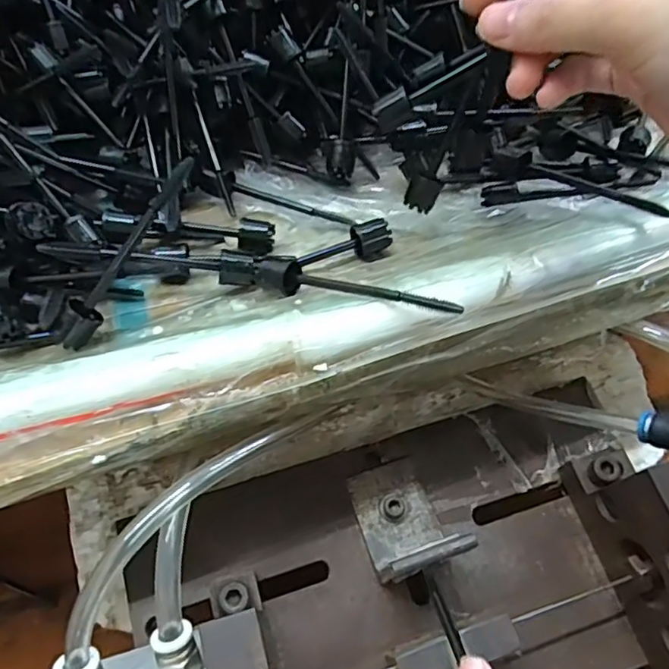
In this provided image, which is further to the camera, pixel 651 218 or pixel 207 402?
pixel 651 218

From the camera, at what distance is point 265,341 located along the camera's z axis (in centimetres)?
22.3

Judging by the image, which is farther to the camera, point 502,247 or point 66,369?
point 502,247

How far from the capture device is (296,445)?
1.038 feet

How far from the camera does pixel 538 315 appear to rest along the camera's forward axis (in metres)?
0.25

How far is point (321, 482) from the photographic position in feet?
0.97

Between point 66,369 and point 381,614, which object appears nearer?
point 66,369

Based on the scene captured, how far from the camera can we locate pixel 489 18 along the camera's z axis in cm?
23.2

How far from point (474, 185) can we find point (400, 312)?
0.11 metres

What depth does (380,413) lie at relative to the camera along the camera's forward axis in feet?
1.07

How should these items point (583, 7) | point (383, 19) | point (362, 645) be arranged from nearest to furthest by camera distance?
1. point (583, 7)
2. point (362, 645)
3. point (383, 19)

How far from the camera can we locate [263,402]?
227mm

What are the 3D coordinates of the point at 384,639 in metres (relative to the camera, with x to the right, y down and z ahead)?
(0.022, 0.133, 0.265)

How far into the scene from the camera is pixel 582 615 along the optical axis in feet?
0.90

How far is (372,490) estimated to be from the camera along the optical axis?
0.29 metres

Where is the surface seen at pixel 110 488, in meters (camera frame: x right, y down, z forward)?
(-0.111, 0.076, 0.299)

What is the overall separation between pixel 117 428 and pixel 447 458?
162 mm

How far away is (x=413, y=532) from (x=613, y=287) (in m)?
0.14

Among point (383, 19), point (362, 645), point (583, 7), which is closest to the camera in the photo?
point (583, 7)

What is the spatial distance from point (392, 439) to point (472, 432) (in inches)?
1.64

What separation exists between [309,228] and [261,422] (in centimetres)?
10.8

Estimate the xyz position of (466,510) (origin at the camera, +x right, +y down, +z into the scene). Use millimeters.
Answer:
(63, 84, 291)
